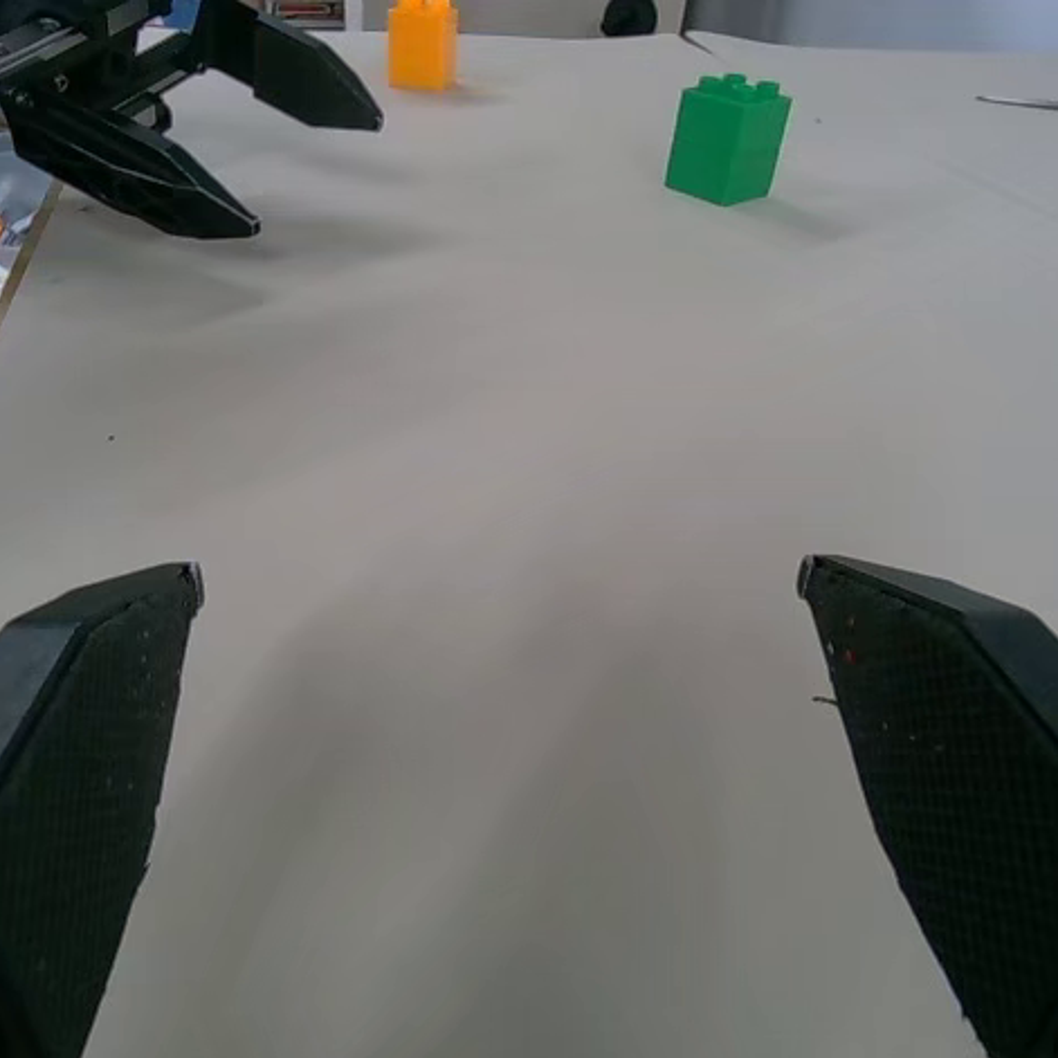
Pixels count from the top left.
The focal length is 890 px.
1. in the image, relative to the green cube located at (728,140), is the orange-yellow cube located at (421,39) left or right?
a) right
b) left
b
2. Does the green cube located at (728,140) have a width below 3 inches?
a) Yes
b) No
a
